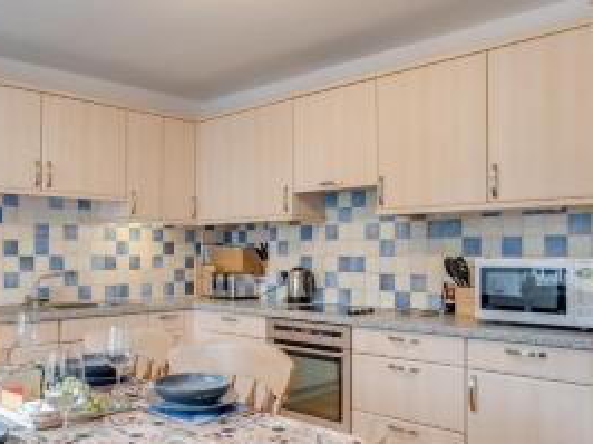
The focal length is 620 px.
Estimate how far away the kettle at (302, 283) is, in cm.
403.9
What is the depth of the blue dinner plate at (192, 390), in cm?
161.6
